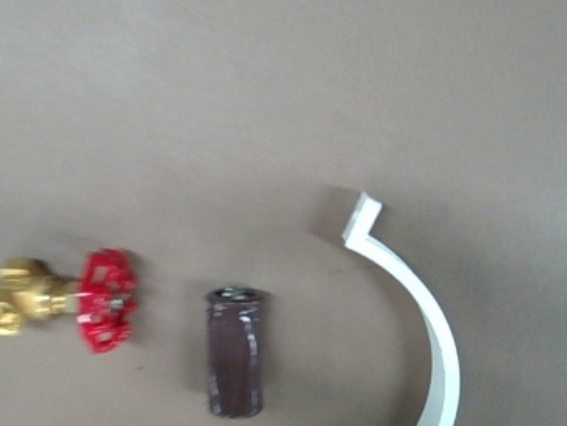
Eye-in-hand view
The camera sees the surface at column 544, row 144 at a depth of thirty-one centimetres.
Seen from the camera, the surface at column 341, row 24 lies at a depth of thirty-one centimetres.
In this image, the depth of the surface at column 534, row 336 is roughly thirty-two centimetres.
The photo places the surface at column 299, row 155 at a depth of thirty-one centimetres.
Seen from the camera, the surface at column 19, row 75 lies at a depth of thirty-one centimetres.
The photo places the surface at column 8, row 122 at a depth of thirty-one centimetres.
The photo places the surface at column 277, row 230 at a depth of thirty-two centimetres.
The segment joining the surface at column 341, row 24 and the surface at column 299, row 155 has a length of seven centimetres.
